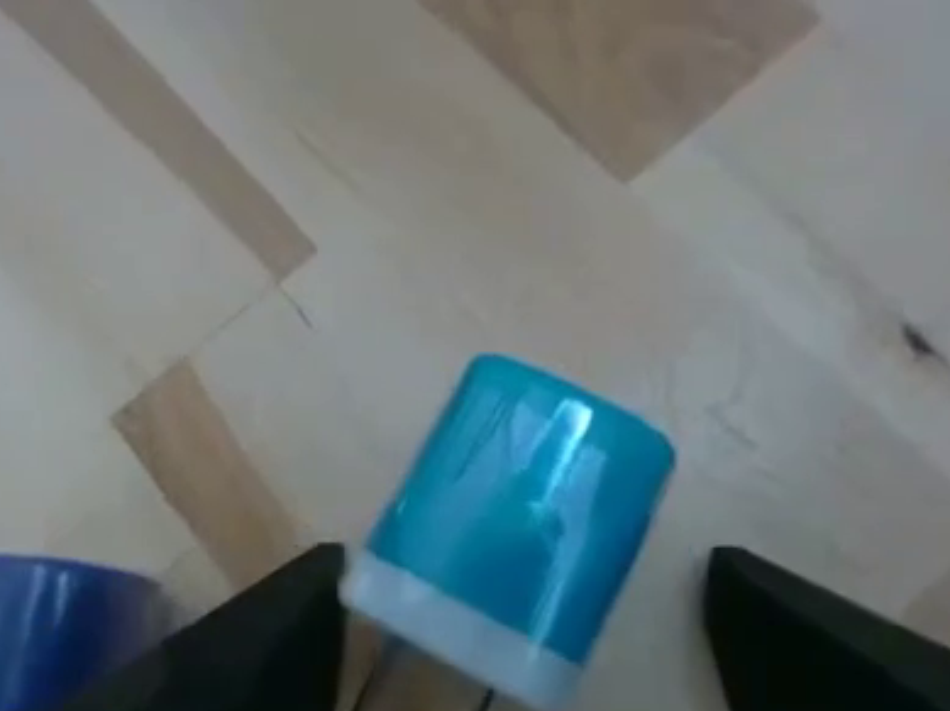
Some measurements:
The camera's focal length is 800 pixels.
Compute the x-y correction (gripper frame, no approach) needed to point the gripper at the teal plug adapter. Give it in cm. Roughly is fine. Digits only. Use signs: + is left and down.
(+0, -2)
